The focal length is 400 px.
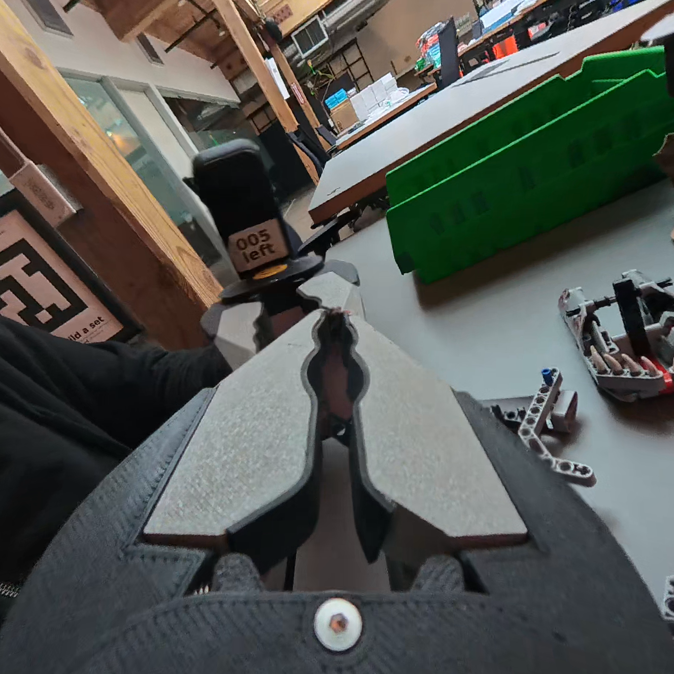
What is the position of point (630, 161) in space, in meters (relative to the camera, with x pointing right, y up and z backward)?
(0.280, 0.166, -0.387)

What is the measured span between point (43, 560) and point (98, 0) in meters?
5.999

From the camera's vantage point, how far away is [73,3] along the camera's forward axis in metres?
3.776

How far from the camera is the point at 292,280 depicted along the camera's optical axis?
25.1cm

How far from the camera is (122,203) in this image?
0.903m

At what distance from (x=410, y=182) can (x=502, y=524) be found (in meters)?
0.598

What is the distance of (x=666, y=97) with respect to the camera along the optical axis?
13.99 inches

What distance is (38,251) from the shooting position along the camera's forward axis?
2.312 ft

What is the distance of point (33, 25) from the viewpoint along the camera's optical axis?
3306 millimetres

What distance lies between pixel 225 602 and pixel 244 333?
0.482 feet

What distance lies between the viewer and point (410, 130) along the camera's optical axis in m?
1.134

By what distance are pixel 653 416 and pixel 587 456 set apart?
0.133ft

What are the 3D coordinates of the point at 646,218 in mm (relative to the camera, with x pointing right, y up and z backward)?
(275, 104, -359)

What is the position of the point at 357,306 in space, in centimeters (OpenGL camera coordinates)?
(0.9, 1.4, -19.1)

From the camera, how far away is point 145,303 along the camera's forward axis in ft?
3.268

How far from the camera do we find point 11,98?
2.645 feet
